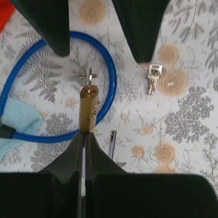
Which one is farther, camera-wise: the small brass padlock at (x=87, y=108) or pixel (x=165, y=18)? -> The farther one is pixel (x=165, y=18).
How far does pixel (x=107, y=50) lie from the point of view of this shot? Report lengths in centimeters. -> The depth is 31.6 cm.
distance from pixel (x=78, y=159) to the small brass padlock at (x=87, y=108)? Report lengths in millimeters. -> 47 mm or so.
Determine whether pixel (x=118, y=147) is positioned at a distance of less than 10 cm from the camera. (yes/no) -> no
